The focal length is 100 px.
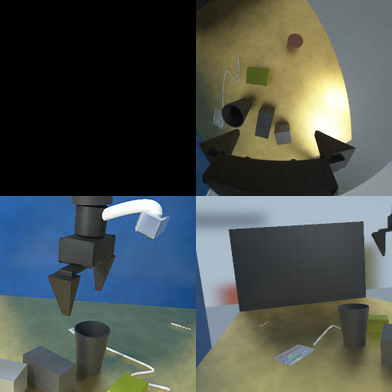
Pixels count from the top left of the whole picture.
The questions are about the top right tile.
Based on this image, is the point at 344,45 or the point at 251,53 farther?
the point at 344,45

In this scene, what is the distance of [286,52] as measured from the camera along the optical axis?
0.28 m

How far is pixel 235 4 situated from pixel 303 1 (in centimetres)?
25.8

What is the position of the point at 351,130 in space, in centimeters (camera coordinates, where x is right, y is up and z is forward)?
(80.7, -43.0, 116.0)

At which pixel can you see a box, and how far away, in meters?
[258, 76], 0.258 meters

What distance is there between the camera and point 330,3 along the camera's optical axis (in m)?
0.72

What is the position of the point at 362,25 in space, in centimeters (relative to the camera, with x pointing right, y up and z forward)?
(92.0, 90.0, 81.1)

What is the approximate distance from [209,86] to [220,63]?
10.5cm

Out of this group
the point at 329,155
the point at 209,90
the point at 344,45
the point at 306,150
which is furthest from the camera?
the point at 344,45

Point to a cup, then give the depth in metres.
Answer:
(234, 113), 0.277 metres

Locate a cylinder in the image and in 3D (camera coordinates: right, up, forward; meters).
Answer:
[294,42], at (0.006, 0.141, 0.225)

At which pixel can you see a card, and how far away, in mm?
[218,118], 316 mm

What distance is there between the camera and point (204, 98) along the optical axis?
11.32 inches

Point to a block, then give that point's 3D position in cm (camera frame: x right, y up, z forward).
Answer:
(264, 121), at (-8.7, -7.2, 28.2)

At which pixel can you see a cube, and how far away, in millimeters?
[283,134], 299 millimeters

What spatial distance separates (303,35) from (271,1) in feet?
0.59

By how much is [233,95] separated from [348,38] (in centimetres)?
119.1

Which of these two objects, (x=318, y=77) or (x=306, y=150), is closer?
(x=318, y=77)

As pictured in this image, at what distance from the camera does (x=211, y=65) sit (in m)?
0.26

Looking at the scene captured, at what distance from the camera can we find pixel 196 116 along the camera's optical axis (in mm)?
301

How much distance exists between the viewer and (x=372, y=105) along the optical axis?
43.45 inches

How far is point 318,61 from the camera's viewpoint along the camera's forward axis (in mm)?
302

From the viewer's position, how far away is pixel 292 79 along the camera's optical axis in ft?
1.01
